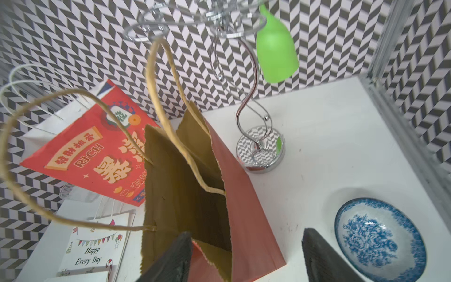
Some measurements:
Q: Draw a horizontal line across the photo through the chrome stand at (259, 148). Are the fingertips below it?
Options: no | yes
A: yes
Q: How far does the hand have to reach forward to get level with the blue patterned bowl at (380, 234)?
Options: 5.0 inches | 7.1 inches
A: 5.0 inches
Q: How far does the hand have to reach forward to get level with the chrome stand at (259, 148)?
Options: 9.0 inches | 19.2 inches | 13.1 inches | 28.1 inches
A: 13.1 inches
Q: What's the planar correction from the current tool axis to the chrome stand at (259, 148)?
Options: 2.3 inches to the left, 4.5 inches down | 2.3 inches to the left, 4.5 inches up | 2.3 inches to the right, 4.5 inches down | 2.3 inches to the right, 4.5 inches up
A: 2.3 inches to the right, 4.5 inches down
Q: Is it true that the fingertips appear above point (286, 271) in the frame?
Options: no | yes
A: yes
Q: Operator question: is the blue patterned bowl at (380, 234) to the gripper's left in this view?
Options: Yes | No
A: No
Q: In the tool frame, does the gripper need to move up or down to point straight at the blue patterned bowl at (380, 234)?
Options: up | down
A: down
